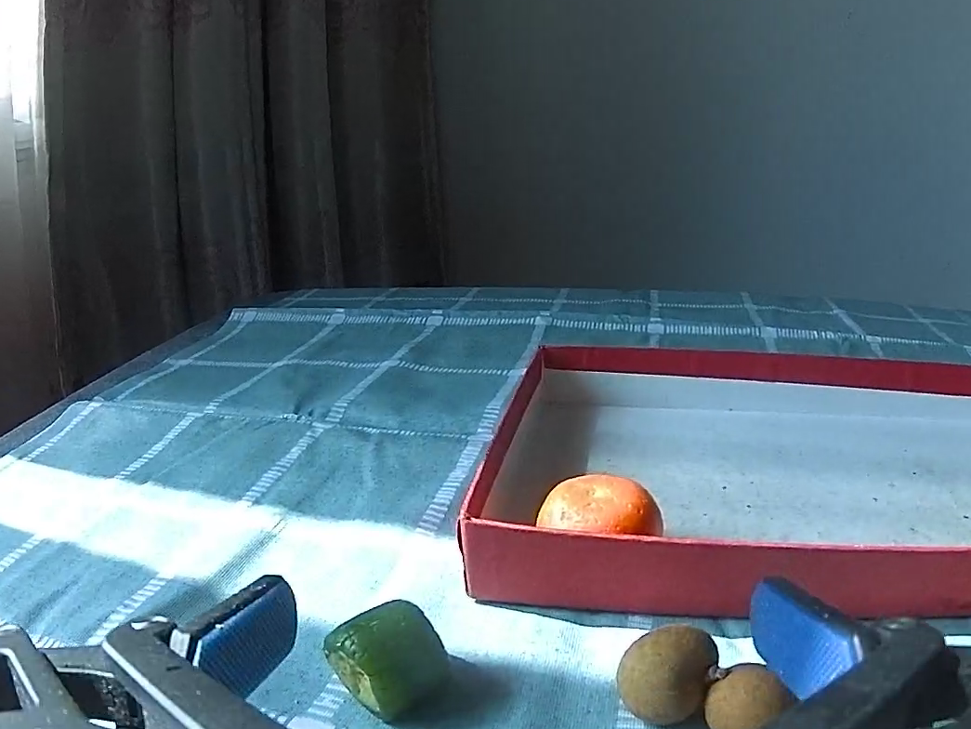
> The orange near (601, 504) is how far from the camera?
23.4cm.
> How long do you think the orange near (601, 504) is?
4.1cm.
> depth of the green chunk near (387, 657)
17.9cm.
